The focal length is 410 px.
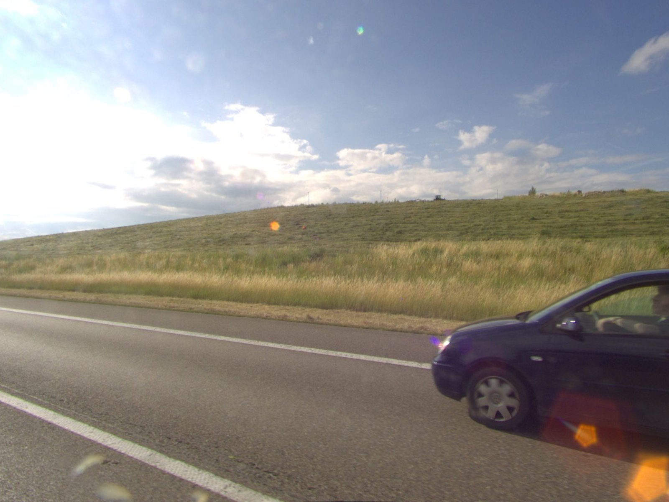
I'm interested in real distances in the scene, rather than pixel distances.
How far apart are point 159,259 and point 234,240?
44.3 feet

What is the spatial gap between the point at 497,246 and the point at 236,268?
21.0 metres

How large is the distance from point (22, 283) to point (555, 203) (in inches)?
2529

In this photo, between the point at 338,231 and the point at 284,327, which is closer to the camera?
the point at 284,327

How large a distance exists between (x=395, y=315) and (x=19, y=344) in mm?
9128

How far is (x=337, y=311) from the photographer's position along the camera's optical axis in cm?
1356

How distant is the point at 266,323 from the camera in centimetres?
1062

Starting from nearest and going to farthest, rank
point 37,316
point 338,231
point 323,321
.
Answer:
1. point 323,321
2. point 37,316
3. point 338,231

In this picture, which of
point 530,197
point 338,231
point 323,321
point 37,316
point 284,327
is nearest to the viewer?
point 284,327

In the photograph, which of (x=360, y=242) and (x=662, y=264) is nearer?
(x=662, y=264)

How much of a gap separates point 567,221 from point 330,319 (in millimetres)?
38762

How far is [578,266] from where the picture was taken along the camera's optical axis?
2198cm

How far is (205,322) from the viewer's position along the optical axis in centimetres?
1083

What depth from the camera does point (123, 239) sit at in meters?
73.6

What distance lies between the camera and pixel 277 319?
449 inches

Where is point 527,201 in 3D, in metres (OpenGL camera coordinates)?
(32.11, 7.81, -67.15)

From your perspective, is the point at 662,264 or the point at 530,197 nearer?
the point at 662,264

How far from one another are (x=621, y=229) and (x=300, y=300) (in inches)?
1271

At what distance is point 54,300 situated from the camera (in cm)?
1757

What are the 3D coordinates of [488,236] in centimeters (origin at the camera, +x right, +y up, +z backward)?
(1433, 126, -3767)

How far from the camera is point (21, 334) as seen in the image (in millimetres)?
8801

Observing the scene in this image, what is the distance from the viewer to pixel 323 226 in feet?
192

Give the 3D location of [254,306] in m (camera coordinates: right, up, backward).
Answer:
(-2.92, -1.95, -15.01)
